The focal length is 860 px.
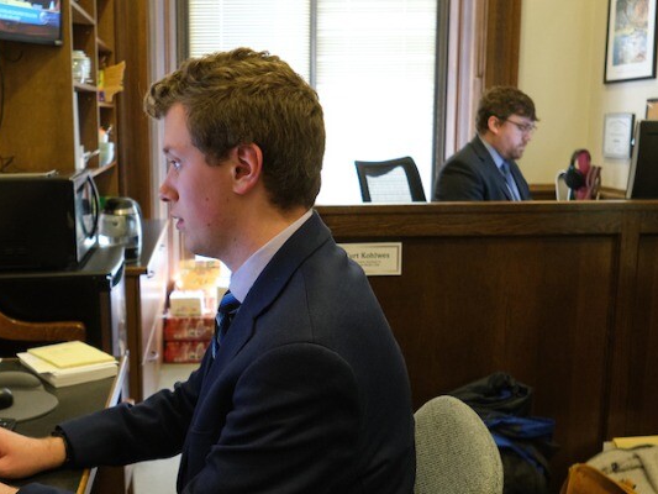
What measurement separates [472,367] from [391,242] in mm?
459

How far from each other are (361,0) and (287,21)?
0.44 metres

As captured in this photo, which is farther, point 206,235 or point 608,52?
point 608,52

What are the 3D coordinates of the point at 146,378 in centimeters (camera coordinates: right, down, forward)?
(-67, 48, 308)

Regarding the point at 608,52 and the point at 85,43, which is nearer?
the point at 85,43

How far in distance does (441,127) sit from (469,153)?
1.51 metres

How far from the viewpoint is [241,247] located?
122 cm

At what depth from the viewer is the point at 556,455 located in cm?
273

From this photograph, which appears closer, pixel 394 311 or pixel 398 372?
pixel 398 372

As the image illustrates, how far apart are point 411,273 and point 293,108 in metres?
1.45

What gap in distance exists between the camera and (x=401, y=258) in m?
2.57

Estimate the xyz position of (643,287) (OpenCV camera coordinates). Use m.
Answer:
(0.92, 0.12, 2.66)

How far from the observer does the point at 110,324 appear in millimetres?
2341

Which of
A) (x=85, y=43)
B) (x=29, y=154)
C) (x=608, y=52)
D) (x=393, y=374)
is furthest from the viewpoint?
(x=608, y=52)

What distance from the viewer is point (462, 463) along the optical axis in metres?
1.15

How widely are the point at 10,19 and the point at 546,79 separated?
326cm

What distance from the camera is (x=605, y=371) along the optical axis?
2.70 m

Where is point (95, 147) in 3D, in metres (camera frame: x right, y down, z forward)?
(-1.05, -0.45, 3.75)

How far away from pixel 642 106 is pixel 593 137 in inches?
22.2

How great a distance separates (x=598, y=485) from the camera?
1653mm

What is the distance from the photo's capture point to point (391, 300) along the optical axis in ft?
8.49

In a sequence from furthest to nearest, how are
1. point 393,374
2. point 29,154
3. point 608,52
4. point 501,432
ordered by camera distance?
point 608,52 → point 29,154 → point 501,432 → point 393,374

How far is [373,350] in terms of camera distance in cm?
106
